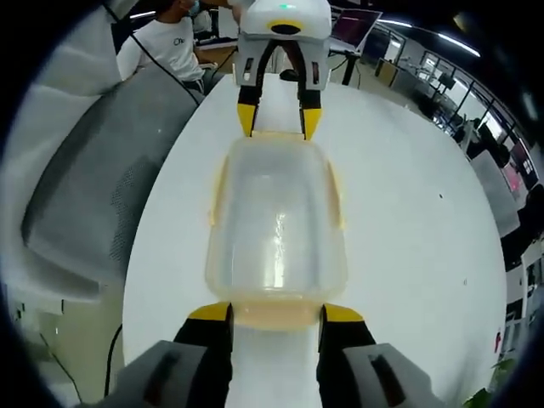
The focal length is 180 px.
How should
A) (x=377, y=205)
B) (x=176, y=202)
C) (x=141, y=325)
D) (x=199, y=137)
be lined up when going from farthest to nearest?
(x=199, y=137)
(x=377, y=205)
(x=176, y=202)
(x=141, y=325)

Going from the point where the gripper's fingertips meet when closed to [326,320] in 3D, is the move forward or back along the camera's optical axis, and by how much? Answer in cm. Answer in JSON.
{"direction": "back", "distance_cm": 4.7}

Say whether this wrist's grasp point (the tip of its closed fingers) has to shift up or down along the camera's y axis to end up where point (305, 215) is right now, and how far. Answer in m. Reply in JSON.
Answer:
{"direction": "up", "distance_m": 0.057}

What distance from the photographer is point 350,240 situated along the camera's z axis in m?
0.222

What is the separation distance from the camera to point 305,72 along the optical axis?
0.141 meters

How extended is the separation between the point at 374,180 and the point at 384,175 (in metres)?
0.036

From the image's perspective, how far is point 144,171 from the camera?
10.30 inches

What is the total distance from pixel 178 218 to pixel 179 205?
0.020 meters

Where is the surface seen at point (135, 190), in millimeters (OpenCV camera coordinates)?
(-238, -44, 242)

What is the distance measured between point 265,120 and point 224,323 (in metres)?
0.358

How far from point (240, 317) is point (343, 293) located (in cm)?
13.8

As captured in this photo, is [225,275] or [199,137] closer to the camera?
[225,275]

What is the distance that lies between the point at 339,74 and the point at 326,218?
11.190ft

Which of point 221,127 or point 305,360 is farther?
point 221,127

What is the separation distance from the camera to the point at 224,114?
13.32 inches

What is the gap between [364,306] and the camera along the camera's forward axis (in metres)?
0.183

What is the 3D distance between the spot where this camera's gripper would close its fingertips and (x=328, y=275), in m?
0.090

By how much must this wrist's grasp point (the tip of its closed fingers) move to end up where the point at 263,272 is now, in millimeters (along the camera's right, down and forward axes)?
(-22, 3, 53)

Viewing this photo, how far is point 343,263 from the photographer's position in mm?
207

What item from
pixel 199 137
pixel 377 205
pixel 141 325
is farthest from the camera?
pixel 199 137

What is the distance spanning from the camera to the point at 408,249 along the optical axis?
221mm

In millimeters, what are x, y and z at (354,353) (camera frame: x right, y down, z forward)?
(31, 52, 48)

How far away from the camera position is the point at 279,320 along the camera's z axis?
0.109 meters

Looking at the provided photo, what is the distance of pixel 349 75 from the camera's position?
2.033ft

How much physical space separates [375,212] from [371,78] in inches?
187.26

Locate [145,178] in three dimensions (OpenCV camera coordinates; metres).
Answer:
(-0.232, -0.070, 0.263)

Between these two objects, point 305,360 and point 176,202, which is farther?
point 176,202
